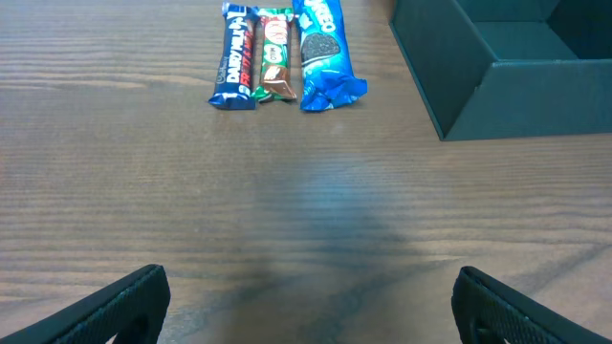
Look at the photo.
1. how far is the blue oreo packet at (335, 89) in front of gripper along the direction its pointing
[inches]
~7.5 in
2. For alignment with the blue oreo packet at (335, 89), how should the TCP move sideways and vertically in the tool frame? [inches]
Right: 0.9 in / up: 0.8 in
